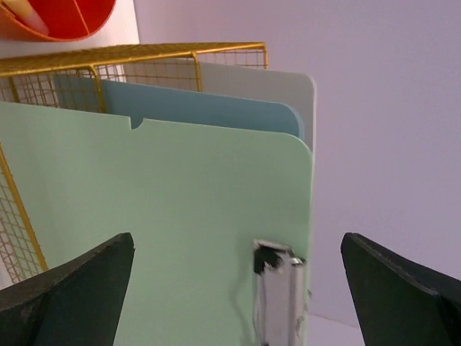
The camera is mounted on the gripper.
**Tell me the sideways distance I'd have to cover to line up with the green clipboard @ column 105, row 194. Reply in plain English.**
9.4 centimetres to the left to line up with the green clipboard @ column 105, row 194.

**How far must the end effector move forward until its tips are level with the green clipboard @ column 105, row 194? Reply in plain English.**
Around 8.1 centimetres to go.

